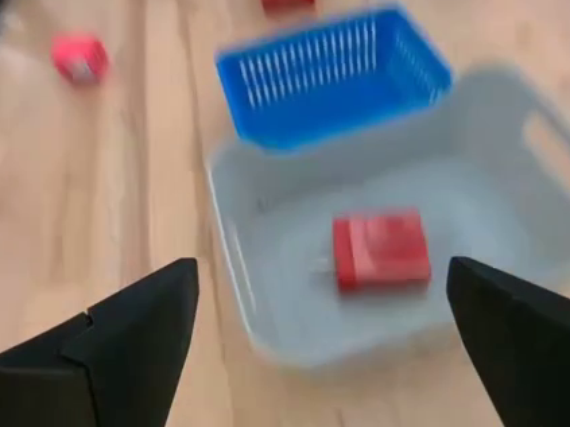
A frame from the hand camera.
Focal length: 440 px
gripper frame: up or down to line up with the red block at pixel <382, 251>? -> Down
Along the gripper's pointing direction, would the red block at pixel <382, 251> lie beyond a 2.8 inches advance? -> Yes
